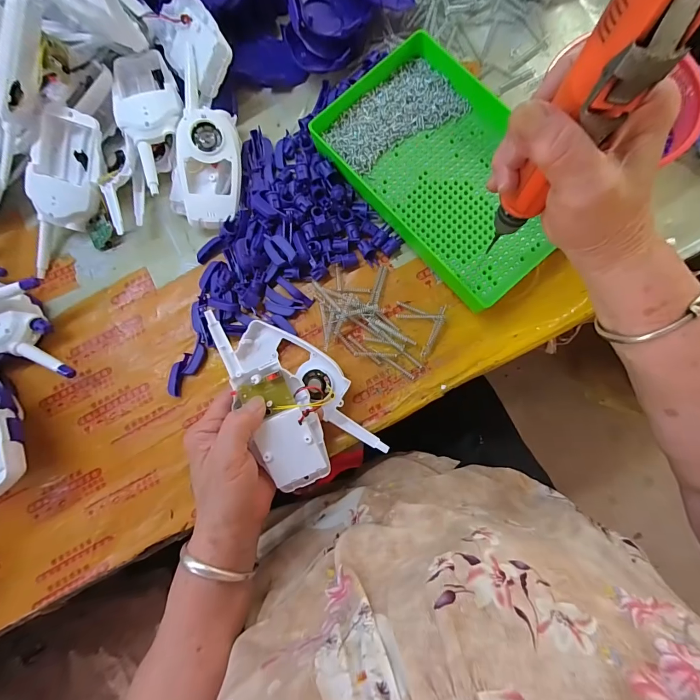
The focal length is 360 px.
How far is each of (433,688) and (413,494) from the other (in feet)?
0.49

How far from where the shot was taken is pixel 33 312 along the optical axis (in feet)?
1.17

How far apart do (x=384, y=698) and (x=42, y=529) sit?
13.96 inches

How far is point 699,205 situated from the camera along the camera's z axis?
1.150 feet

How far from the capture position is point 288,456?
0.30 metres

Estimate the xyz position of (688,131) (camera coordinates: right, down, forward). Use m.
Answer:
(0.297, -0.191, 0.318)

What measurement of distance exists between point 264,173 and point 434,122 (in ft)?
0.59

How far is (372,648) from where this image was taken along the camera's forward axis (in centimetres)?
20.3

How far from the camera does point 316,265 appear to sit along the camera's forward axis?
353mm

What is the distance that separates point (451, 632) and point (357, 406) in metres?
0.19

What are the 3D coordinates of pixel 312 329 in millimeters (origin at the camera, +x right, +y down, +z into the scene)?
(-38, -21, 360)

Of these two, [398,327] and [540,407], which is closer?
[398,327]

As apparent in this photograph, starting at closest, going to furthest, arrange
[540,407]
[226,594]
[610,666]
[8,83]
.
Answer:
[610,666], [226,594], [8,83], [540,407]

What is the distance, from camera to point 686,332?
0.740ft

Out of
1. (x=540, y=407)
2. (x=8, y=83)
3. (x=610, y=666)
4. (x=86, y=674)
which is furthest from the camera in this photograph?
(x=540, y=407)

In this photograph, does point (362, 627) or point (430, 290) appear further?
point (430, 290)

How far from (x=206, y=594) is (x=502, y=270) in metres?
0.37

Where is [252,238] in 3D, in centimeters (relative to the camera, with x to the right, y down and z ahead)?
(-9.8, -11.3, 36.5)

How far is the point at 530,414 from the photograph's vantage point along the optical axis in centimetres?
104.7

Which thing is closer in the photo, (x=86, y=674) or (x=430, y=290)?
(x=430, y=290)

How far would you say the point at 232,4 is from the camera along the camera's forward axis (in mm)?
358

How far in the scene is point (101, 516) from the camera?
0.35m

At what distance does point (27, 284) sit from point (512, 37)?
544mm
